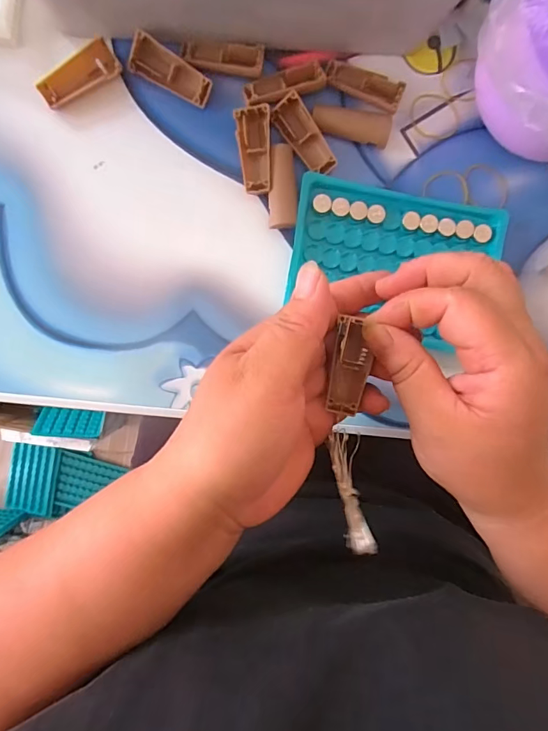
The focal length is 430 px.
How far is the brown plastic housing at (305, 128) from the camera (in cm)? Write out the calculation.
Edges: (282, 97), (328, 173)
Physical span ≈ 5.4 cm
Span in pixels = √((328 - 282)² + (173 - 97)²) = 89 px
Distance = focal length × physical span / span in pixels = 430 × 5.4 / 89 = 26.1 cm
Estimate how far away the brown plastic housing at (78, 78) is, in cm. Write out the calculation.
Edges: (43, 99), (113, 52)
Physical span ≈ 5.0 cm
Span in pixels = √((113 - 43)² + (99 - 52)²) = 84 px
Distance = focal length × physical span / span in pixels = 430 × 5.0 / 84 = 25.6 cm
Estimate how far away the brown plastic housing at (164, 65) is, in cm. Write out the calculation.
Edges: (130, 48), (210, 90)
Physical span ≈ 5.5 cm
Span in pixels = √((210 - 130)² + (90 - 48)²) = 90 px
Distance = focal length × physical span / span in pixels = 430 × 5.5 / 90 = 26.3 cm
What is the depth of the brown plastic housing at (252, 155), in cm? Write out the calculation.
Edges: (252, 105), (254, 195)
Physical span ≈ 5.5 cm
Span in pixels = √((254 - 252)² + (195 - 105)²) = 90 px
Distance = focal length × physical span / span in pixels = 430 × 5.5 / 90 = 26.3 cm
